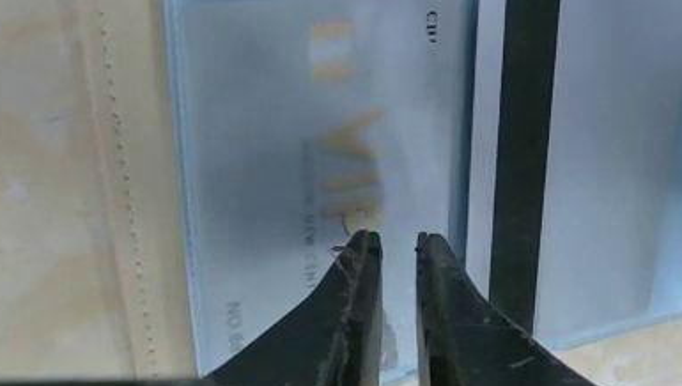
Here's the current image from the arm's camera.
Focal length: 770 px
The camera sees pixel (399, 52) at a depth of 0.15 meters.
In camera coordinates, pixel (94, 277) has a depth of 0.15 meters.
Between pixel (371, 199) and pixel (339, 303), the one that lies farther from the camera is pixel (371, 199).
The estimated depth of pixel (108, 78) from the camera is 0.14 meters.
Seen from the camera, pixel (201, 29) lies at a depth of 0.14 meters.
The depth of pixel (379, 183) is 0.16 meters.
